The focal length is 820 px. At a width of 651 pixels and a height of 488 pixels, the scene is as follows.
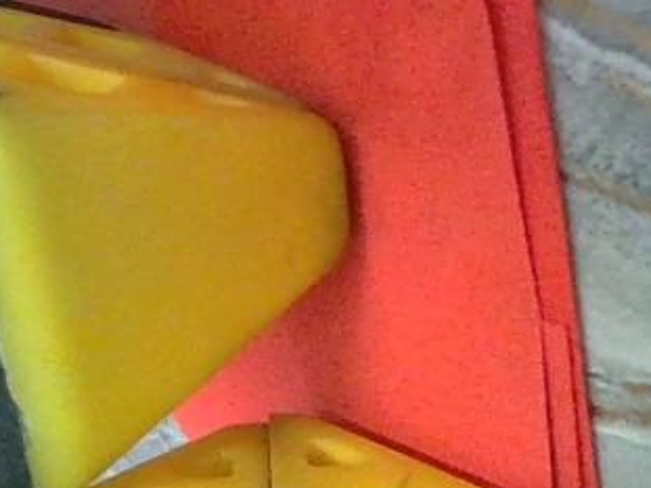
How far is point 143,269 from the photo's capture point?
68mm

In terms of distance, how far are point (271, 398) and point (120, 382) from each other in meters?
0.039

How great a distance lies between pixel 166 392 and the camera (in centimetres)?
7.3

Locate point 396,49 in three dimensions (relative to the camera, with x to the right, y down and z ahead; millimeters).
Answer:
(6, -18, 74)

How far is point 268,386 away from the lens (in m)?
0.105

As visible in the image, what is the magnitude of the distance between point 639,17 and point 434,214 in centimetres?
2.5

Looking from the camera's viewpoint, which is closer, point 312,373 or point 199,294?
point 199,294

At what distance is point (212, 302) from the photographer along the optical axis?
0.074 m

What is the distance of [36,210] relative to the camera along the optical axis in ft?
0.199

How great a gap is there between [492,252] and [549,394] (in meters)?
0.013

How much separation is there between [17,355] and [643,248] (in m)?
0.050

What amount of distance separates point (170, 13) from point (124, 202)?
3.9 centimetres

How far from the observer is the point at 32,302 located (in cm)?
6.3

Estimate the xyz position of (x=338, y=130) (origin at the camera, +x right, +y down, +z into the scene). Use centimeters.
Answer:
(0.1, -1.2, 8.3)

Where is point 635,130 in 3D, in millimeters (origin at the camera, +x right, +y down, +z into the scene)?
(24, -9, 64)

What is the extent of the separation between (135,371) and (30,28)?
0.044 meters

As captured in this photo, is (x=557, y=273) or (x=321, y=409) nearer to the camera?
(x=557, y=273)

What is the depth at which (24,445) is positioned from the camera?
67 mm

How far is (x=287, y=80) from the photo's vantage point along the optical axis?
85mm

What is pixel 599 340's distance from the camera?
72 millimetres

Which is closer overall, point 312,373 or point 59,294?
point 59,294
